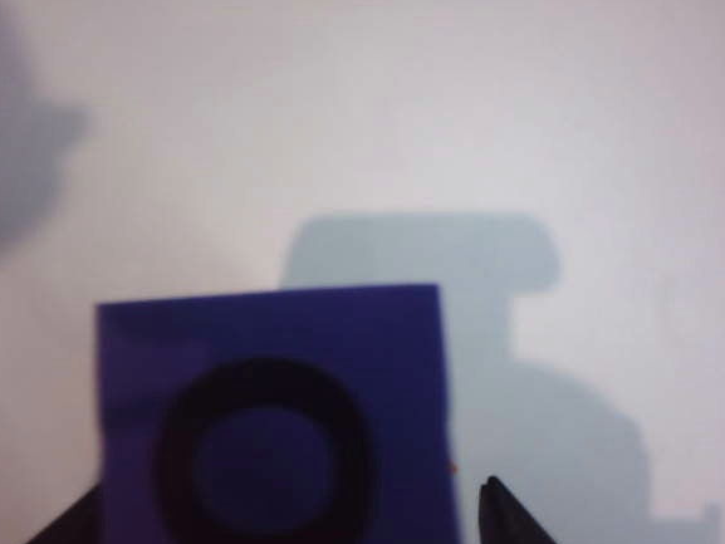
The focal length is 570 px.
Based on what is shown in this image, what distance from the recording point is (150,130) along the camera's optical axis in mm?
196

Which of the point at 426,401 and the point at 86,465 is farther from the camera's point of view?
the point at 86,465

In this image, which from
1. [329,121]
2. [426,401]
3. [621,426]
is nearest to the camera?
[426,401]

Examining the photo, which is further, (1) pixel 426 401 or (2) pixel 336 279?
(2) pixel 336 279

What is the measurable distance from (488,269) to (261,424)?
11.9 centimetres

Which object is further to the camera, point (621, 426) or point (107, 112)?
point (107, 112)

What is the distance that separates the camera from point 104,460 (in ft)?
0.258

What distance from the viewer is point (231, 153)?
0.193 meters

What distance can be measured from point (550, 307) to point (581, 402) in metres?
0.030

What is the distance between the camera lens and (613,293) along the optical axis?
17.9 cm

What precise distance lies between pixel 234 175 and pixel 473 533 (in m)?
0.135

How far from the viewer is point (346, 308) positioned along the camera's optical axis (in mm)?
80

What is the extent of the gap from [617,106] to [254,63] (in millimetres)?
122

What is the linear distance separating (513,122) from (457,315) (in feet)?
0.219

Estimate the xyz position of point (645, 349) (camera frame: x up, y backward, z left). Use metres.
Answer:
(-0.024, -0.176, -0.086)

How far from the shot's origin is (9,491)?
179mm

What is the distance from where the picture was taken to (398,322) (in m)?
0.080

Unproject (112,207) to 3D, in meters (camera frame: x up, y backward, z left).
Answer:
(0.021, -0.192, 0.084)

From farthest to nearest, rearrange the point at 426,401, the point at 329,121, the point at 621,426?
the point at 329,121
the point at 621,426
the point at 426,401

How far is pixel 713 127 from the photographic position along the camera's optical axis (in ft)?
0.609

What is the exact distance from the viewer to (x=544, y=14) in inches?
7.68

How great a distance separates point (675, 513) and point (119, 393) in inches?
6.39

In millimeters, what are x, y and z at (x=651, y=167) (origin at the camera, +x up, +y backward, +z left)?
(33, -185, -93)
